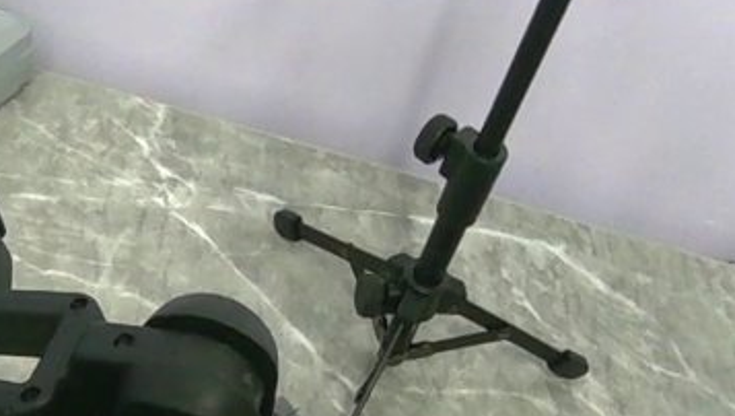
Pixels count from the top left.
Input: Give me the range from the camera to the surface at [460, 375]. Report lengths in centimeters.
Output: around 49.6cm
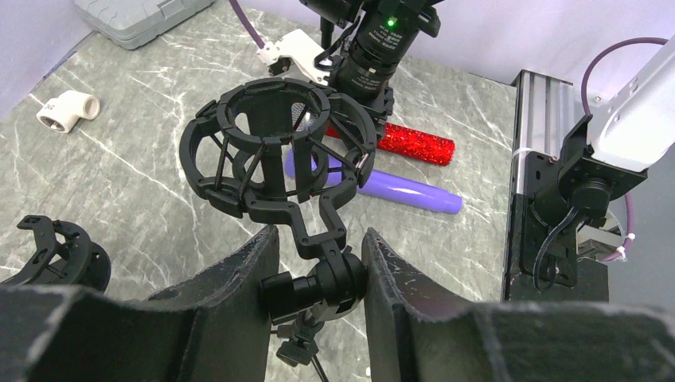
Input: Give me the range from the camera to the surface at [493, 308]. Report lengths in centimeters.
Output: around 3.3cm
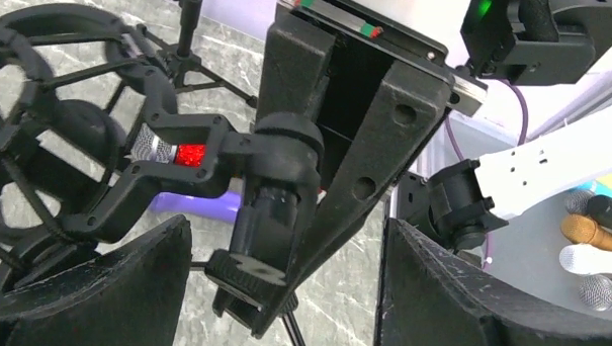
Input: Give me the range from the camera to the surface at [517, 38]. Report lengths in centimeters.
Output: around 21.8cm
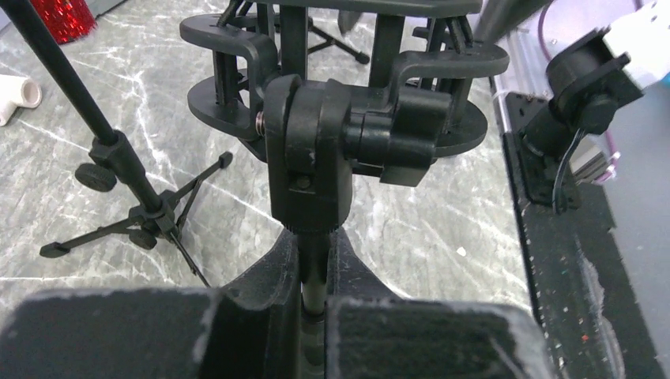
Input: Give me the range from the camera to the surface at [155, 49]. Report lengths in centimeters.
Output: around 48.8cm
